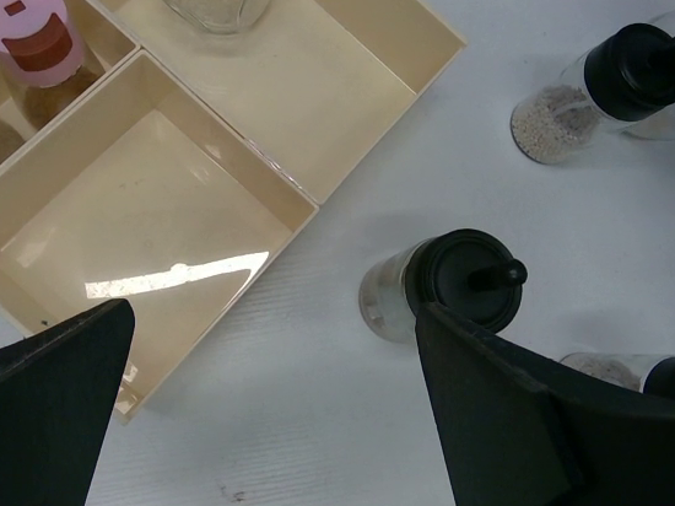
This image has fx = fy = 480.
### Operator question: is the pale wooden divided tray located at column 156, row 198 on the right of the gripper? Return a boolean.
false

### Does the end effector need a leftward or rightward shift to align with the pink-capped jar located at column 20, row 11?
My answer: left.

